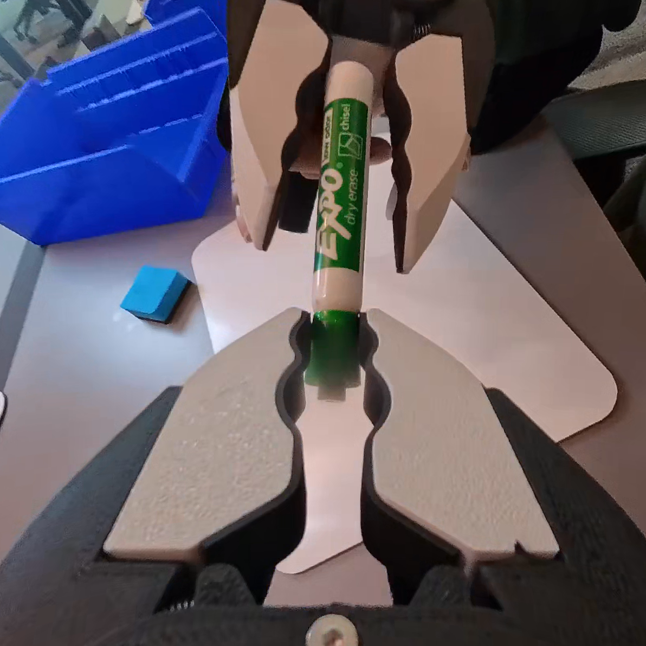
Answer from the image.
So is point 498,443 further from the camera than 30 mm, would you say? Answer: Yes
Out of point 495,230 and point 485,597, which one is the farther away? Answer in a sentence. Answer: That's point 495,230.
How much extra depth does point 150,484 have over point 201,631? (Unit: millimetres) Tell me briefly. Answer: Around 23 mm deeper.
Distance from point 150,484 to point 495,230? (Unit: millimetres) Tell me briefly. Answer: 310 mm
